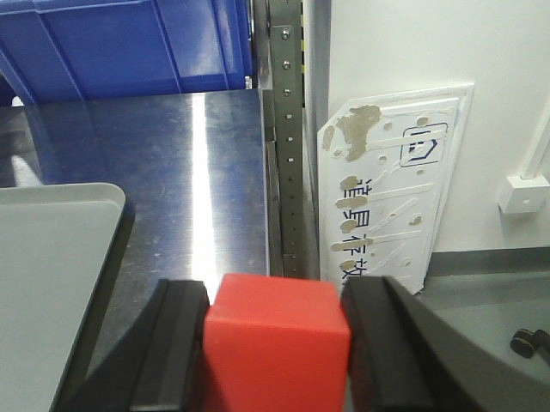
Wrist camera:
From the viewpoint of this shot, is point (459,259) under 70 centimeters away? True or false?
false
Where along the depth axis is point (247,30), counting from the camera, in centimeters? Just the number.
56.7
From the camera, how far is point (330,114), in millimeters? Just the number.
856
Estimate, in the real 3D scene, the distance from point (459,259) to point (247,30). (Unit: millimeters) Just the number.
906
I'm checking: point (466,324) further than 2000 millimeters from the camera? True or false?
false
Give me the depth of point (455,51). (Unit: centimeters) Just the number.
77.8
